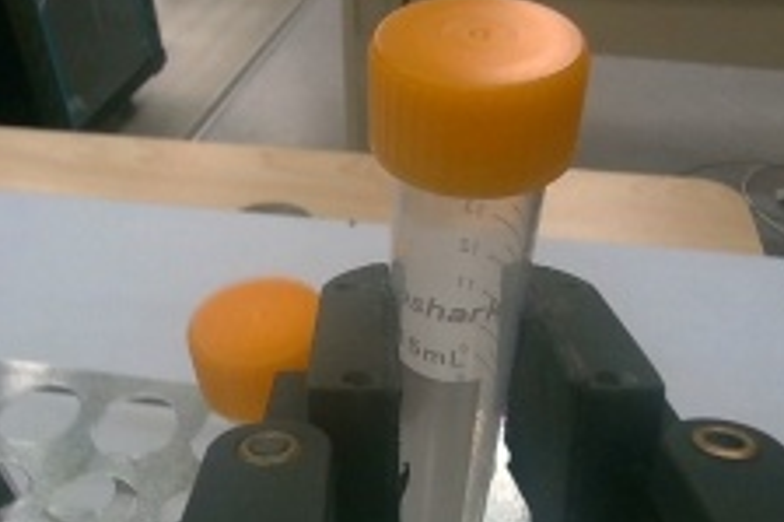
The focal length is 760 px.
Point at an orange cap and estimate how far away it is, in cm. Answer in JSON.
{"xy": [477, 57], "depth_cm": 6.7}
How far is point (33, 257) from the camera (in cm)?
33.9
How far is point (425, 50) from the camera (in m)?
0.068
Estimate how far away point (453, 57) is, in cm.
6.7
